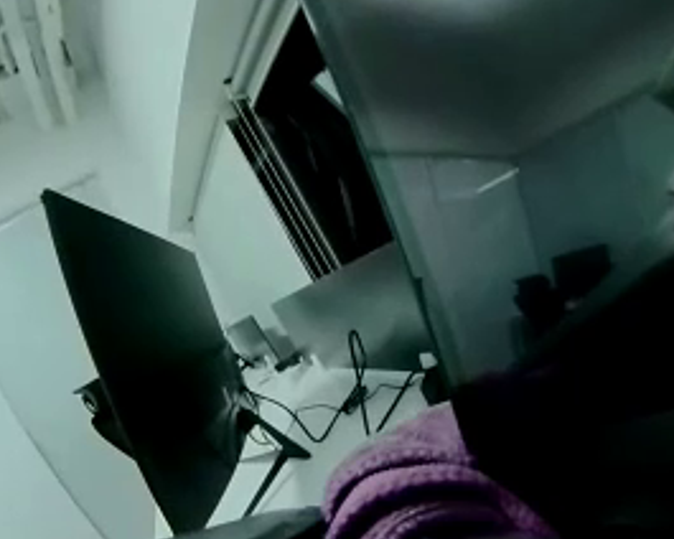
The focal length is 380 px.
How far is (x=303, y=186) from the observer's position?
1.391 metres

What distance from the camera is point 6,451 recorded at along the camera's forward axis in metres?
1.831

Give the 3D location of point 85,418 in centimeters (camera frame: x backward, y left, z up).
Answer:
(-210.2, 161.1, -90.3)

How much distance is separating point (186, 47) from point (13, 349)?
7.127 feet

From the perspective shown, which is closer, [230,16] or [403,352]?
[403,352]

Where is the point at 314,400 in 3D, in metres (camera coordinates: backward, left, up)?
(-0.927, 0.059, -0.326)

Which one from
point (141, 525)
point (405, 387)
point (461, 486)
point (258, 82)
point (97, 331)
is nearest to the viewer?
point (461, 486)

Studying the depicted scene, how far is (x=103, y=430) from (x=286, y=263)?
3.551 ft

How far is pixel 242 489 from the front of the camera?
0.641 meters

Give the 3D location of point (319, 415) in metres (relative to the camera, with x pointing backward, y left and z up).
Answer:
(-0.808, 0.041, -0.320)

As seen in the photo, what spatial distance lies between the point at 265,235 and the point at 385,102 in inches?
62.23

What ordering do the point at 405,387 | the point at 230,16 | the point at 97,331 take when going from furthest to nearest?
the point at 230,16 > the point at 405,387 > the point at 97,331

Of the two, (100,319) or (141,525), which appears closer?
(100,319)

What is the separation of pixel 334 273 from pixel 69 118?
270.0cm

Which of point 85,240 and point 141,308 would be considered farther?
point 141,308

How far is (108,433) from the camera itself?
144.9 centimetres

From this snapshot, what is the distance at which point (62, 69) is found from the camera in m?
1.970

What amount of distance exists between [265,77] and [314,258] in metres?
0.651

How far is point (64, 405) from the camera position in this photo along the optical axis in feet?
6.780

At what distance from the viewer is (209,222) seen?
2.203 m

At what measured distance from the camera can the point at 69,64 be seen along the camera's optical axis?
212.4 cm

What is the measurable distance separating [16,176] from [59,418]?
5.436 feet

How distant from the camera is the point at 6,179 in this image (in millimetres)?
2219
